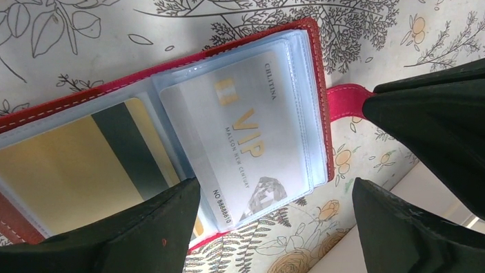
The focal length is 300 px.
- Is the target, the pale VIP card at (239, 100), left or right of where the fingers are?
- left
- Is the red card holder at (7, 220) inside 9 inches of the manipulator's finger tips? (yes/no)
- yes
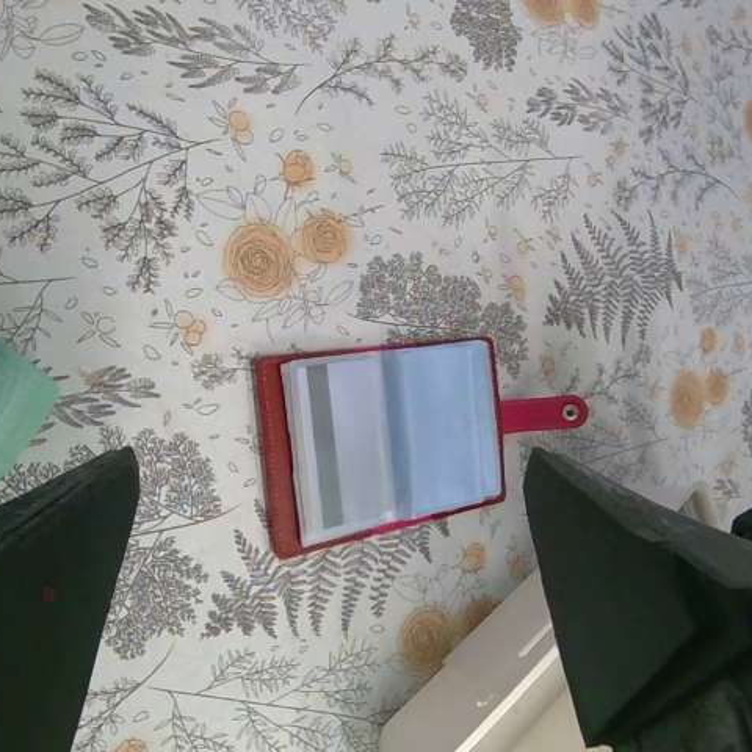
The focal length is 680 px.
- Is the target, the red cover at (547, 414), left or right of where the fingers are?
- right
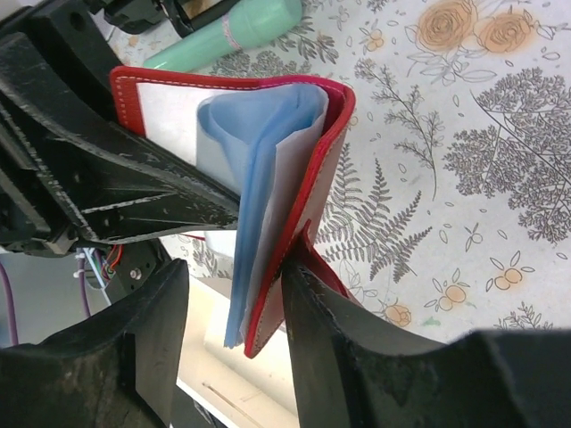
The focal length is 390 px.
- Is the target, the red card holder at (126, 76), left or right of where the fingers are?
- left
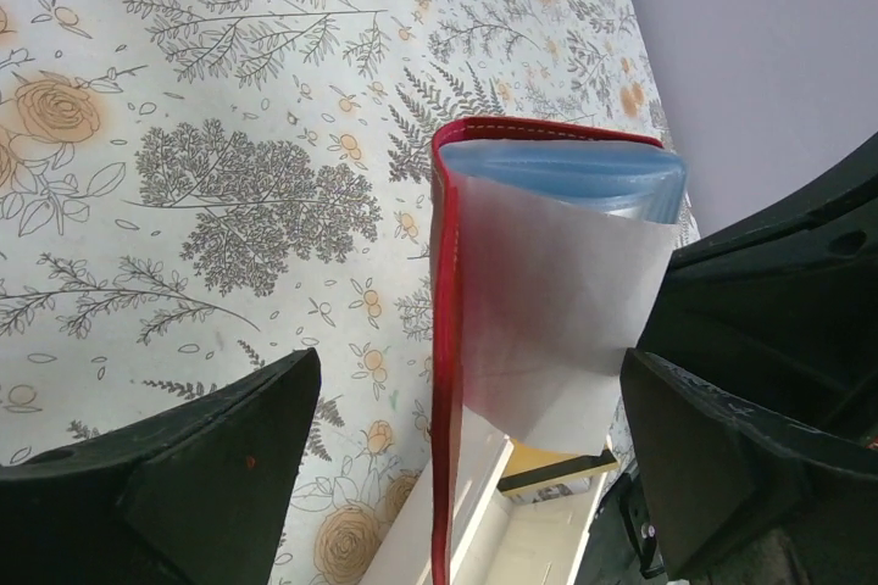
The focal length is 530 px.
- Is the target, the white leaf at (110, 176), left or right of where the fingers are?
- left
